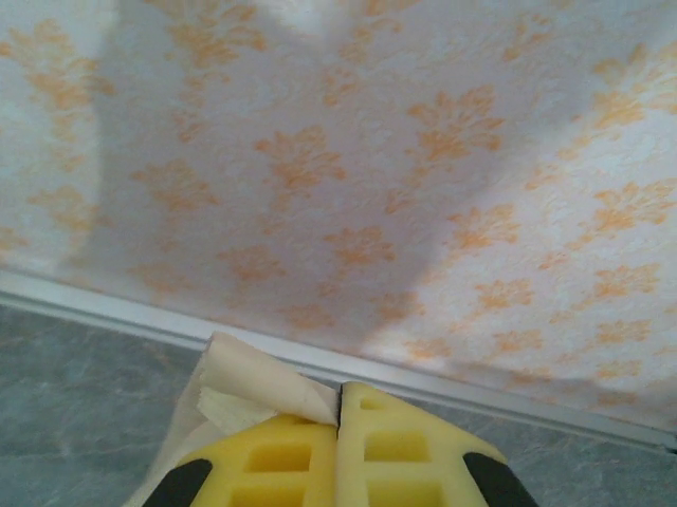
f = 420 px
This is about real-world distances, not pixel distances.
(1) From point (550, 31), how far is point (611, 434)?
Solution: 57.0 centimetres.
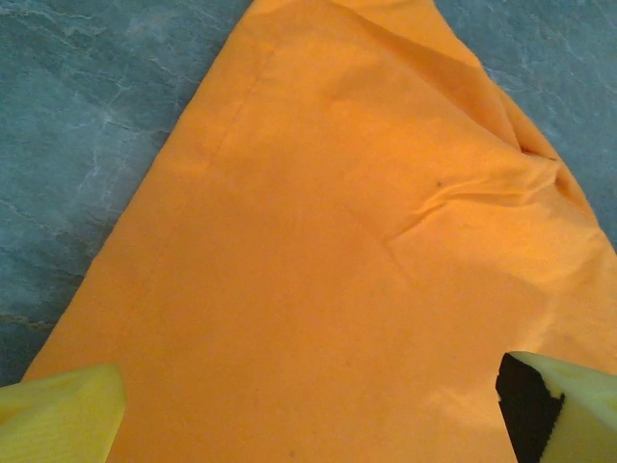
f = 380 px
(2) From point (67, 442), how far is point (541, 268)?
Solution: 28.2 centimetres.
